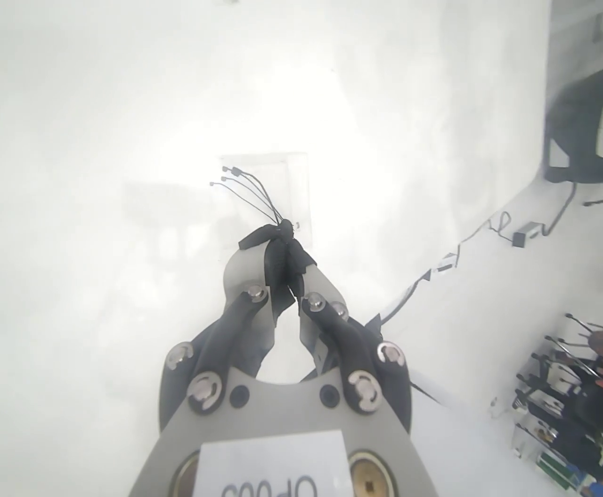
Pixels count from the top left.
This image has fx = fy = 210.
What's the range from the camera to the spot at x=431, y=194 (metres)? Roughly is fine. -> 0.33 metres
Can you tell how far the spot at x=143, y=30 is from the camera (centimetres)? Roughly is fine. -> 16 centimetres
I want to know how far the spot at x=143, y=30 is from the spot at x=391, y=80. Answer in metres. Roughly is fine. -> 0.26 metres
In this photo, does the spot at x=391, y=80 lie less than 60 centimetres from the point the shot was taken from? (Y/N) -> Y
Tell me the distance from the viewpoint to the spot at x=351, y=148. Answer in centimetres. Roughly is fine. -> 26 centimetres
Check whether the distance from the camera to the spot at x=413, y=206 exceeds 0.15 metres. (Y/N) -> Y
